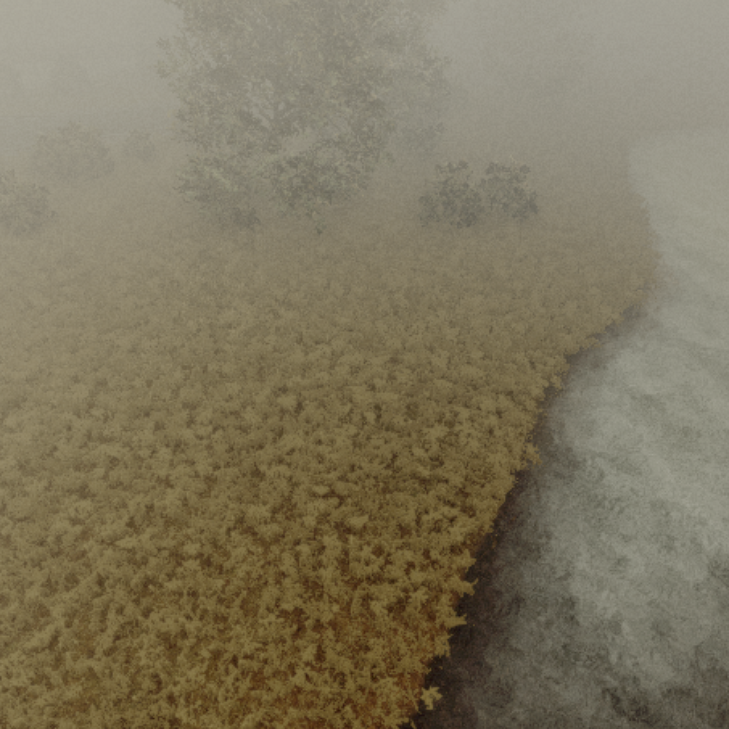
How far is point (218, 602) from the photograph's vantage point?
12.4m

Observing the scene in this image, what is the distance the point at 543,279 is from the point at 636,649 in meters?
17.6

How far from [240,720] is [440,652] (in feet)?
14.8

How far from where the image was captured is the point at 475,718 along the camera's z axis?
35.3 ft

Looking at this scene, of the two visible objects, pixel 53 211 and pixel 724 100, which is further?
pixel 724 100

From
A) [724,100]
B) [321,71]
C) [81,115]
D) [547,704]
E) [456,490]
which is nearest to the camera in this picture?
[547,704]

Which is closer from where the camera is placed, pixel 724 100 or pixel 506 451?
pixel 506 451

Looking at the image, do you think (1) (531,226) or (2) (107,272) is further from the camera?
(1) (531,226)

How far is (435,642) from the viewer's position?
38.9ft

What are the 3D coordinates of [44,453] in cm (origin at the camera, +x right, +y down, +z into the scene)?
(-971, 270, 1569)

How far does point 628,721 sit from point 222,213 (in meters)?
26.3

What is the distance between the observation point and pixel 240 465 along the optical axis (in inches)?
608

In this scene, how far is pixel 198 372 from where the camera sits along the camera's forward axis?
18.4m

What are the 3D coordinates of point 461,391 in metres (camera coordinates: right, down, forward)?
(3.46, 1.00, 18.38)

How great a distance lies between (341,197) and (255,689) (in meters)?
24.0

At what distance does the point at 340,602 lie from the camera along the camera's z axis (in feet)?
41.0

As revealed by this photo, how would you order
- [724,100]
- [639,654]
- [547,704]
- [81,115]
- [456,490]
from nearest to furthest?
[547,704] → [639,654] → [456,490] → [81,115] → [724,100]

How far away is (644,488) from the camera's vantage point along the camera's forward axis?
1610 cm

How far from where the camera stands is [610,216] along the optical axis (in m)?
32.8

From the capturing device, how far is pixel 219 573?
12979 millimetres

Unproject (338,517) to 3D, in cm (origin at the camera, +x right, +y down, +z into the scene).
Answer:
(-71, 427, 1428)
